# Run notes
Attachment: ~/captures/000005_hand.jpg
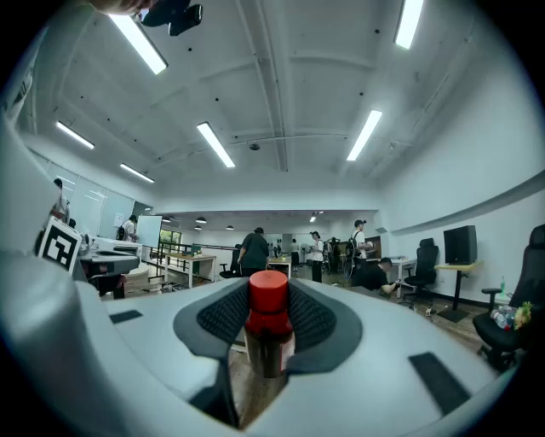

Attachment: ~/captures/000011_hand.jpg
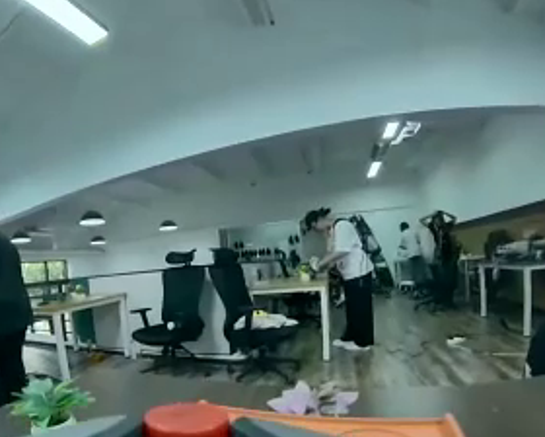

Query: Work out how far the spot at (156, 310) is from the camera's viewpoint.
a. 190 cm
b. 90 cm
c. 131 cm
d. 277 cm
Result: d.
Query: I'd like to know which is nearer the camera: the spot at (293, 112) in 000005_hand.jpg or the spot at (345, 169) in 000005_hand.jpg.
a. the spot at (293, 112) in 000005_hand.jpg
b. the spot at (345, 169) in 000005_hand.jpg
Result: a.
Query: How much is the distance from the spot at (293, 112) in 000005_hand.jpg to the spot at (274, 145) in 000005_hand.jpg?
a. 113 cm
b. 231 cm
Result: a.
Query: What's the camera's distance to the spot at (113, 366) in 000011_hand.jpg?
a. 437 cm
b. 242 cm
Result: b.
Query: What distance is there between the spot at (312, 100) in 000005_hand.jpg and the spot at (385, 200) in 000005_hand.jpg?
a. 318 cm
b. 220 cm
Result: a.
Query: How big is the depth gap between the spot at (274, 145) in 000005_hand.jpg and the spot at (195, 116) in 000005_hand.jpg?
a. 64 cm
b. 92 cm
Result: b.
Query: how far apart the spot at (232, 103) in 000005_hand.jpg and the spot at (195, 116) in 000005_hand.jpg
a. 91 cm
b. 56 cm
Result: a.
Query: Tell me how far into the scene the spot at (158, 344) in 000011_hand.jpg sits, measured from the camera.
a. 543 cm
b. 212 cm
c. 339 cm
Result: b.
